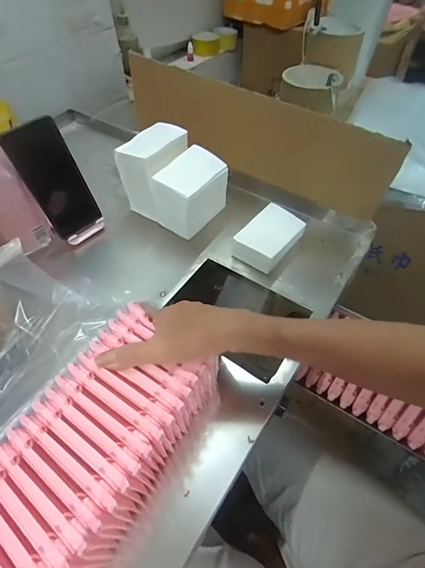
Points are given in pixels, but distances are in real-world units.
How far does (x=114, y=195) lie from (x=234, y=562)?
0.611 meters

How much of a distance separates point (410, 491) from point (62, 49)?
4.443ft

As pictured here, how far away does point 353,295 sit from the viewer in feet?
2.511

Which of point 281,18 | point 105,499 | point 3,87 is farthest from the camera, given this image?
point 281,18

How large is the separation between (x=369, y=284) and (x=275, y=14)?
0.882m

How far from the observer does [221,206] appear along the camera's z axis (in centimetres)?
55.9

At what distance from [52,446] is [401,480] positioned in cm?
97.6

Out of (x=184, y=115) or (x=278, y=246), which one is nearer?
(x=278, y=246)

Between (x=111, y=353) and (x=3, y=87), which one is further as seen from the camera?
(x=3, y=87)

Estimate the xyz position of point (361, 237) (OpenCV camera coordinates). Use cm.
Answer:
(23.7, -7.4, 52.4)

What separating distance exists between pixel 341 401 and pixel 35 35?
33.32 inches

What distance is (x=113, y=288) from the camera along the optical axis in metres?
0.482

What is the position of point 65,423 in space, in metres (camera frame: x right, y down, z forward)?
(-0.129, 0.122, 0.289)

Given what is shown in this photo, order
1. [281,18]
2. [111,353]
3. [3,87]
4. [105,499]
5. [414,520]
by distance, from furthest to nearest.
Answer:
[281,18]
[3,87]
[414,520]
[111,353]
[105,499]

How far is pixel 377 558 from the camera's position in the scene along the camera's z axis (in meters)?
0.408

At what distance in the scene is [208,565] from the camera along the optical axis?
40.5cm

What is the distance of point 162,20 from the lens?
3.837 ft

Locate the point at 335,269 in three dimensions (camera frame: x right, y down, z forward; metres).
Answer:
(0.191, -0.023, 0.514)

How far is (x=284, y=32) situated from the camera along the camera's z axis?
1.024 m

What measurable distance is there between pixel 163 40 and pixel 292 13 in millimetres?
492

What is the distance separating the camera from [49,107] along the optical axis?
70.7 centimetres

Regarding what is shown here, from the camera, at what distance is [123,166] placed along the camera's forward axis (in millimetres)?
514

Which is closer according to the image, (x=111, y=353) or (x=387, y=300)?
(x=111, y=353)
